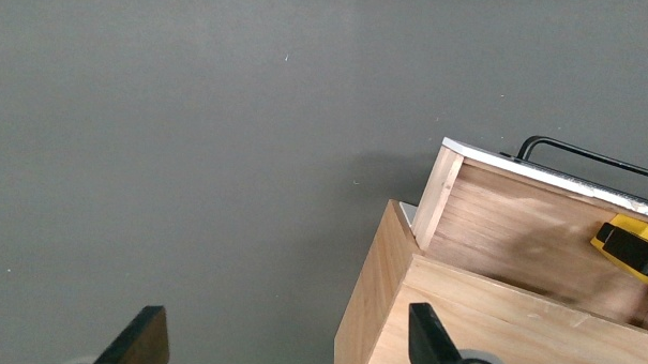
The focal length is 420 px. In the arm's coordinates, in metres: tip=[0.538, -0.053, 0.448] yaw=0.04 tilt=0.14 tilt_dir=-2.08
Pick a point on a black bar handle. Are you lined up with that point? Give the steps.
Black bar handle: pixel (525, 149)
Where the gripper would land: (331, 153)
Error right in the picture ≈ 0.220 m
Error up in the picture ≈ 0.025 m
Picture right, in the arm's axes = (cos(yaw), sin(yaw)) = (cos(0.04), sin(0.04)) = (0.999, 0.040)
Picture up, in the arm's axes = (-sin(yaw), cos(yaw)) = (-0.040, 0.999)
Move = error right × picture right + error up × picture up = 0.220 × (0.999, 0.040) + 0.025 × (-0.040, 0.999) = (0.219, 0.034) m
Goal = tip + move = (0.538, -0.053) + (0.219, 0.034) = (0.757, -0.019) m
Length of the move = √(0.219² + 0.034²) = 0.222 m
Lined up (within 0.02 m)? 0.222 ≥ 0.02, so no
